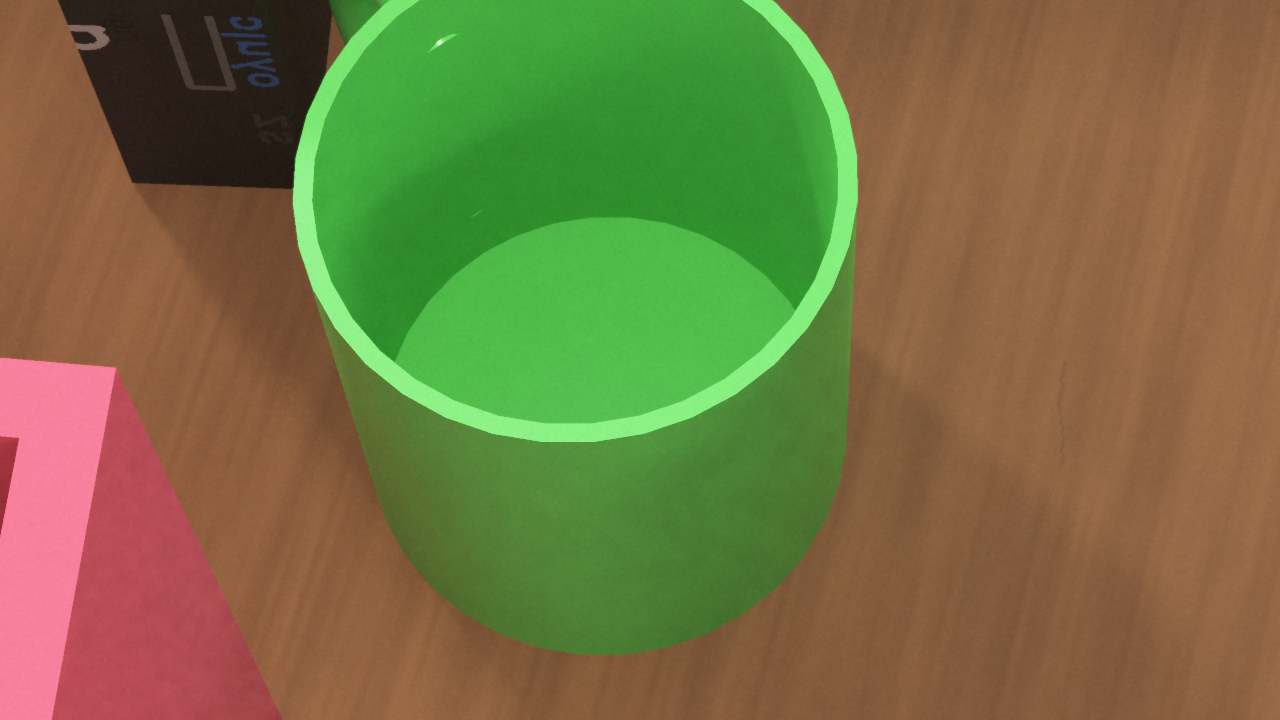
I want to know how far the spot at x=6, y=55 is from the camera. Give it in millimetres. Digits only. Answer: 648
I want to know how far the spot at x=616, y=345 is from the camera. Give it in millimetres. Digits only. Answer: 615
I want to know how far the spot at x=519, y=360 is from the camera. Give it in millimetres. Digits only. Answer: 615
